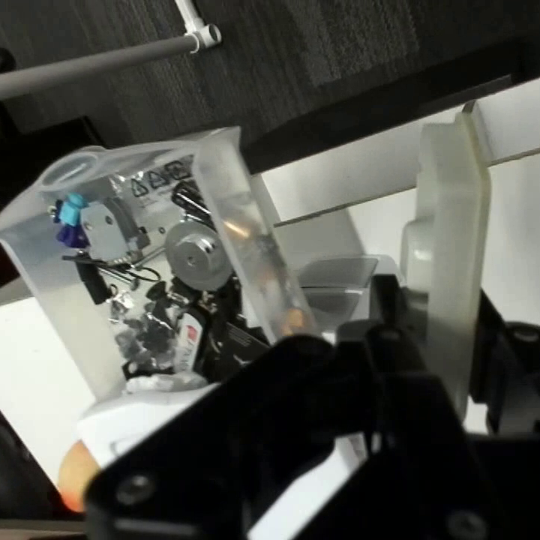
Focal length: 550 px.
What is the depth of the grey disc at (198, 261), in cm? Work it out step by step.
Real size ≈ 4.3 cm
Edge pixels: (179, 223), (213, 290)
Apparent size = √((213 - 179)² + (290 - 223)²) = 75 px
Distance = focal length × real size / apparent size = 550 × 4.3 / 75 = 31.5 cm
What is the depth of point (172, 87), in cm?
128.7
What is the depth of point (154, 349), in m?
0.361
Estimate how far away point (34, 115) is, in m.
1.443
